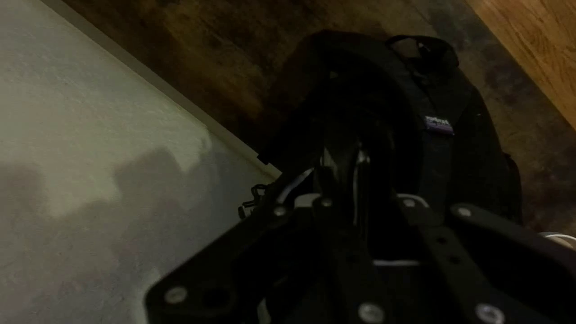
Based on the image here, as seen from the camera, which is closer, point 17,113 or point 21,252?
point 21,252

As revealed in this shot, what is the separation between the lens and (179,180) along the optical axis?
355mm

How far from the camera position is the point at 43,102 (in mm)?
299

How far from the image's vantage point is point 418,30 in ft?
1.488

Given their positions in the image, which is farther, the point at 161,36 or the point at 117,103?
the point at 161,36

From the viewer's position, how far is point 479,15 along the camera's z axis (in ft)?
1.469

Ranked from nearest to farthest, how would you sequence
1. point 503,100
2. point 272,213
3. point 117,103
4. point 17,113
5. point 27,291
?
point 272,213
point 27,291
point 17,113
point 117,103
point 503,100

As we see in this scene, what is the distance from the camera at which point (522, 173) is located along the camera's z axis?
1.769 feet

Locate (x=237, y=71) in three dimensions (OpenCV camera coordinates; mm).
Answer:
(-75, -130, 467)

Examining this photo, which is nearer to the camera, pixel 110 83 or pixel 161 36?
pixel 110 83

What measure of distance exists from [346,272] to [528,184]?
1.970ft

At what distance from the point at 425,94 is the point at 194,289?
0.309 meters

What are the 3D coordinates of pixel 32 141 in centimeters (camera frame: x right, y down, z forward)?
(-20.0, -1.7, 25.7)

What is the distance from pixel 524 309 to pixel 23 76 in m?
0.399

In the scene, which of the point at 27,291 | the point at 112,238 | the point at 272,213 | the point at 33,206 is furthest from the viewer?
the point at 112,238

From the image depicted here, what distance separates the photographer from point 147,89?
1.527 feet

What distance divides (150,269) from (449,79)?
13.82 inches

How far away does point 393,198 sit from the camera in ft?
0.438

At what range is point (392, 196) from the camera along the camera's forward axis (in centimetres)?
13.5

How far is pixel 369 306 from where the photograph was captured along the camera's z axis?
0.070 metres

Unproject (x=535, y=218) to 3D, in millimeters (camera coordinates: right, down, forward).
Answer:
(426, 95, 573)

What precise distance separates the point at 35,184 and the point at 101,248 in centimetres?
6.4

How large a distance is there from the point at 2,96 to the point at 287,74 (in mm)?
315
